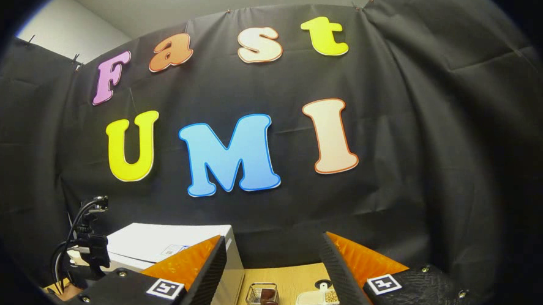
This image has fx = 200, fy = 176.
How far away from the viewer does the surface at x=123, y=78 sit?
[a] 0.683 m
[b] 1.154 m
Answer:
a
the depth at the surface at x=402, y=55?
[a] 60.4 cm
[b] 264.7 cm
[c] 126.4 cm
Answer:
a
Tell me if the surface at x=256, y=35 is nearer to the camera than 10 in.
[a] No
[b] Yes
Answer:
a
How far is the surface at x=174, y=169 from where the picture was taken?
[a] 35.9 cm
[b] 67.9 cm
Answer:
b
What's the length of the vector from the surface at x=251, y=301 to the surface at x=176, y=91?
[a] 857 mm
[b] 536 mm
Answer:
a
